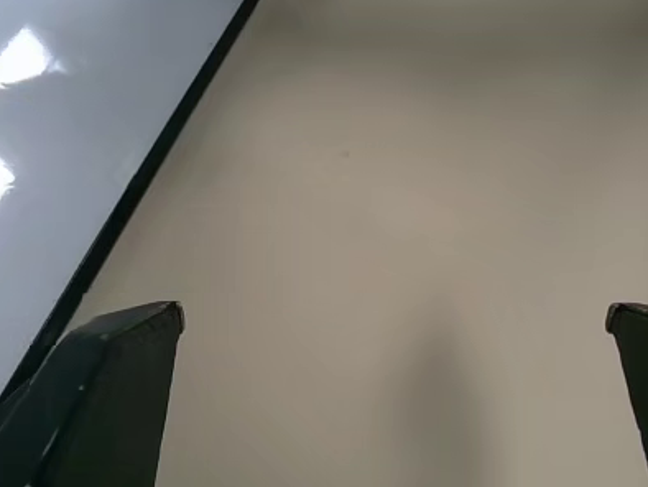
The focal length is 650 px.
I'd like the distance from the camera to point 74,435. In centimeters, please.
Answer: The depth of point 74,435 is 6.2 centimeters.
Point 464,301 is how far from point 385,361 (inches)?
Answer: The 3D distance between point 385,361 and point 464,301 comes to 1.3 inches.
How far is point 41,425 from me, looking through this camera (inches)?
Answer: In camera coordinates, point 41,425 has a depth of 2.4 inches.
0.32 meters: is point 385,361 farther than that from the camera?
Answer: no
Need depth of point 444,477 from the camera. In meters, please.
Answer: Seen from the camera, point 444,477 lies at a depth of 0.163 meters.
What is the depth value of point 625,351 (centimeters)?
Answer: Measured from the camera, point 625,351 is 9.7 centimeters away.
